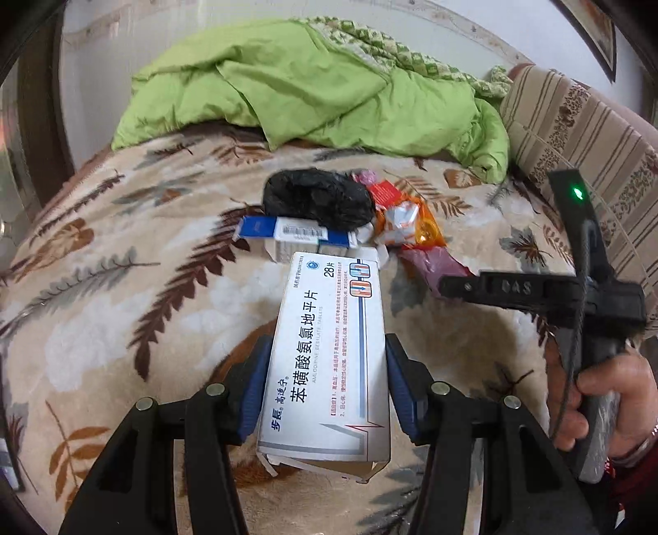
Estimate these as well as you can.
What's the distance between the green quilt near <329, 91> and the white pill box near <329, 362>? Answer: 53.5 cm.
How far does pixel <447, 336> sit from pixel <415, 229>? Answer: 11.7 cm.
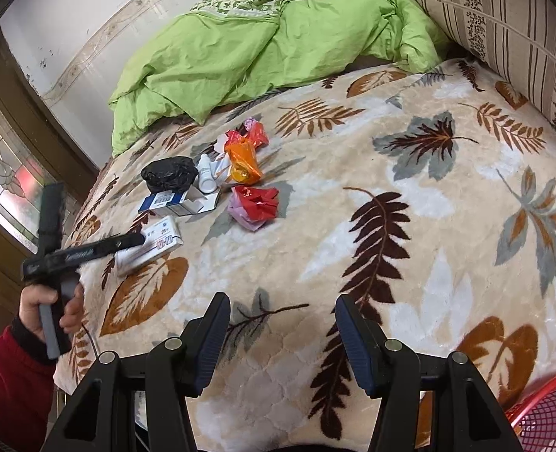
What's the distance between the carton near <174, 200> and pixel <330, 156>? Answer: 22.3 cm.
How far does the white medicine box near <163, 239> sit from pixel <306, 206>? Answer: 19.9 cm.
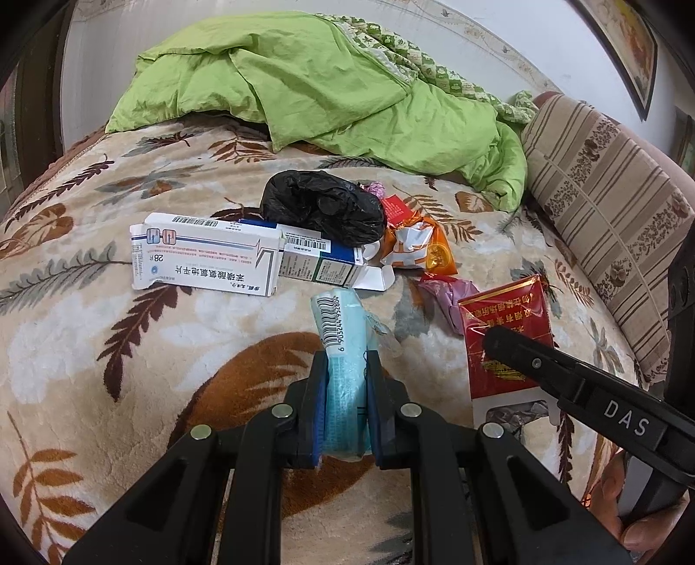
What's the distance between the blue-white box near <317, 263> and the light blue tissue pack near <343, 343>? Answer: 11.9 cm.
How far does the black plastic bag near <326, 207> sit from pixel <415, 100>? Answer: 52.6 cm.
